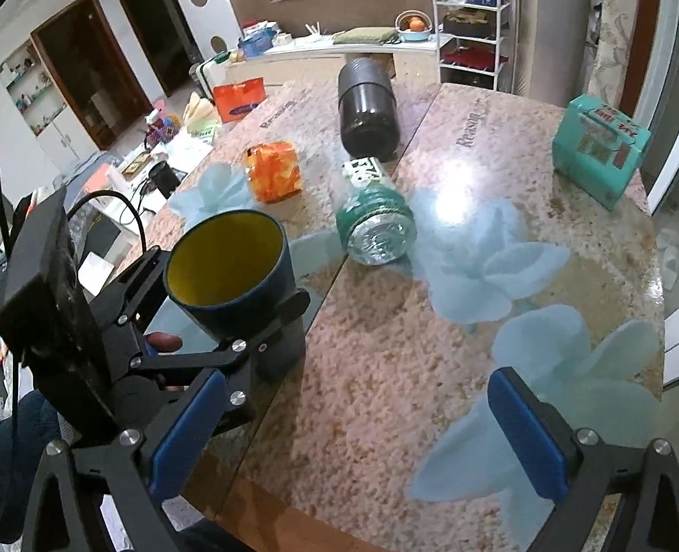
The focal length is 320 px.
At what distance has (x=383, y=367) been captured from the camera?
231mm

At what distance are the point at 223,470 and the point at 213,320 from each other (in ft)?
0.499

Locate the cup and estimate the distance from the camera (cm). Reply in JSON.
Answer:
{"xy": [239, 280], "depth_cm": 21.3}

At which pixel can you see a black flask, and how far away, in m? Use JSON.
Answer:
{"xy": [367, 111], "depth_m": 0.310}

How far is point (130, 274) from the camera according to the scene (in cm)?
18.9

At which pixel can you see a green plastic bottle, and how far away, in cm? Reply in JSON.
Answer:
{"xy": [375, 219], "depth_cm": 23.0}

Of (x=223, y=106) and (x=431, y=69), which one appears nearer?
(x=223, y=106)

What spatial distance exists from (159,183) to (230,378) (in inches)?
29.56

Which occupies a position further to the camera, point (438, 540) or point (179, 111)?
point (179, 111)

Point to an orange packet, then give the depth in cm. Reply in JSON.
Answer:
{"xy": [275, 170], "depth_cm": 31.4}

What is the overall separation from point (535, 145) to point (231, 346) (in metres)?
0.404

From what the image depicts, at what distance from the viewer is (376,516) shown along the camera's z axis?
172mm

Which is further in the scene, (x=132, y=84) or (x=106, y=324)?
(x=132, y=84)

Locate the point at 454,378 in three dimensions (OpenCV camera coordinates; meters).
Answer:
(0.085, 0.076, 0.213)

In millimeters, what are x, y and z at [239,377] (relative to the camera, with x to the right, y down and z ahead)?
(-47, 47, 136)

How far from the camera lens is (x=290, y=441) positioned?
0.706ft

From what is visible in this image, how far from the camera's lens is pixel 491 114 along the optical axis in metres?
0.368

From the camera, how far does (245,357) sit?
0.472ft

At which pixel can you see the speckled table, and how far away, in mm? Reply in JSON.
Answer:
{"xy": [398, 352], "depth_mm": 234}

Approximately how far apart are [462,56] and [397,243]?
64.88 inches

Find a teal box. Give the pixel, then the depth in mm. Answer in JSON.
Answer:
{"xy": [600, 155], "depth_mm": 208}

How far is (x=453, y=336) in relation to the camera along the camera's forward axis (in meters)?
0.230

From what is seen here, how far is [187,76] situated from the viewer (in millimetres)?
3461
